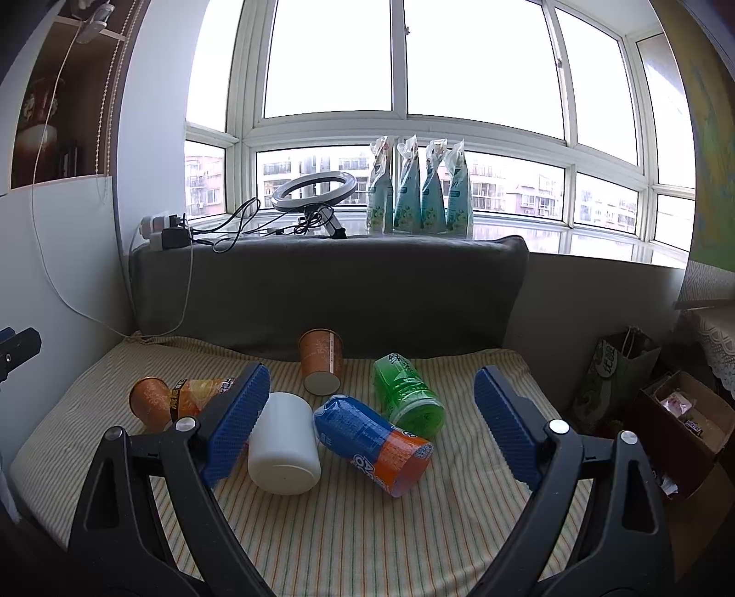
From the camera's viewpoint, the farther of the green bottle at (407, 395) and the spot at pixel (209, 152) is the spot at pixel (209, 152).
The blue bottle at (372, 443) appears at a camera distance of 23.1 cm.
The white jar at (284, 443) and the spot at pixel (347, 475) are 8.4 cm apart.
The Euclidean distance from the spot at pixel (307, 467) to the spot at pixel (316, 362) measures 17.2 cm.
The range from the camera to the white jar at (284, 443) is 21.8 cm.
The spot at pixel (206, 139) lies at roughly 82.7 cm from the camera.
